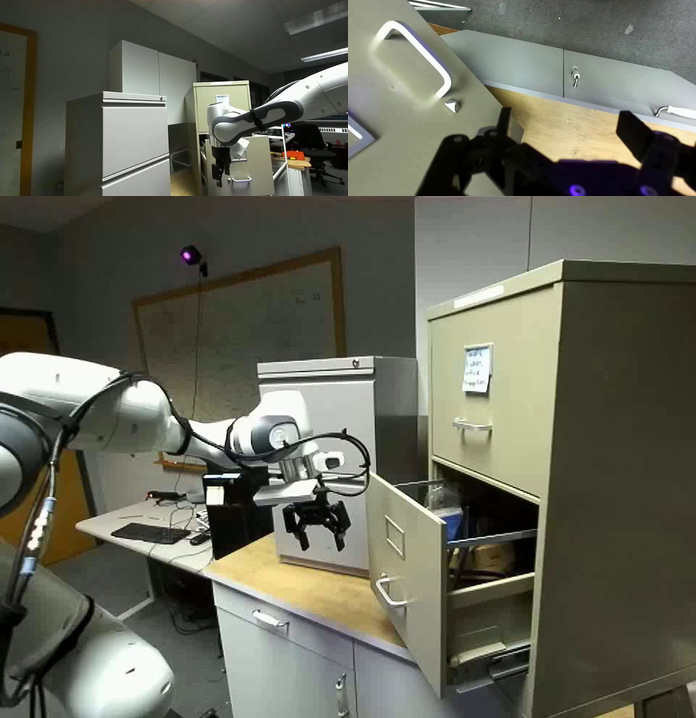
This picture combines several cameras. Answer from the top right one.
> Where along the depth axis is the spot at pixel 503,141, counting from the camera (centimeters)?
11cm
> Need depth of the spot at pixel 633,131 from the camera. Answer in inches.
5in
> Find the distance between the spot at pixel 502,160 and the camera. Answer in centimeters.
10cm
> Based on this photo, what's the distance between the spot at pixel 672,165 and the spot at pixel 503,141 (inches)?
3in
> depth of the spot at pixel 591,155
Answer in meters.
0.37m
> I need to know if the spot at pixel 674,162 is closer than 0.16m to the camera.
Yep
